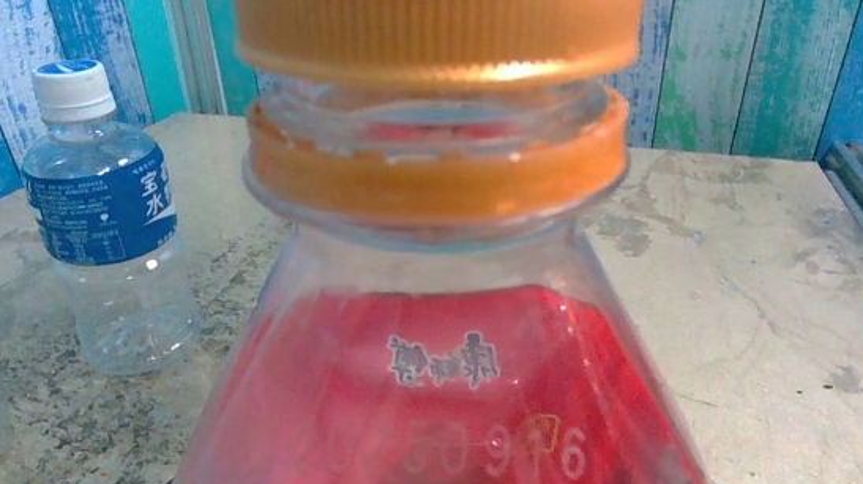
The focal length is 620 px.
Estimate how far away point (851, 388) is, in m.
0.31
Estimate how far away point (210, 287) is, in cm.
40.9
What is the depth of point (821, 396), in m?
0.31
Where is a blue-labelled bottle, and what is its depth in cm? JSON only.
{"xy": [106, 227], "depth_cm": 28.9}
